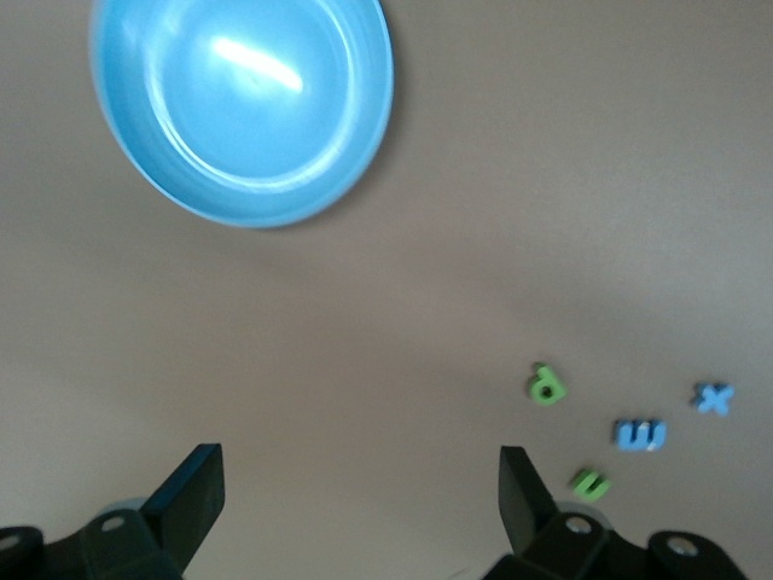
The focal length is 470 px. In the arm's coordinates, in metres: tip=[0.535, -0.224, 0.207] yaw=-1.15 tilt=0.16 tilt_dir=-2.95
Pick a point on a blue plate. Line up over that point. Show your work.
Blue plate: pixel (248, 105)
Going straight down, the gripper lands at: (386, 309)
Offset right in the picture ≈ -0.094 m
Offset up in the picture ≈ 0.153 m
Picture right, in the arm's axes = (cos(yaw), sin(yaw)) = (cos(-1.15), sin(-1.15)) = (0.408, -0.913)
Picture up, in the arm's axes = (-sin(yaw), cos(yaw)) = (0.913, 0.408)
Move = offset right · picture right + offset up · picture up = -0.094 · (0.408, -0.913) + 0.153 · (0.913, 0.408) = (0.101, 0.148) m
Goal = tip + move = (0.535, -0.224) + (0.101, 0.148) = (0.636, -0.076) m
Distance to move = √(0.101² + 0.148²) = 0.179 m
Lined up to begin with (within 0.02 m)? 0.179 ≥ 0.02, so no
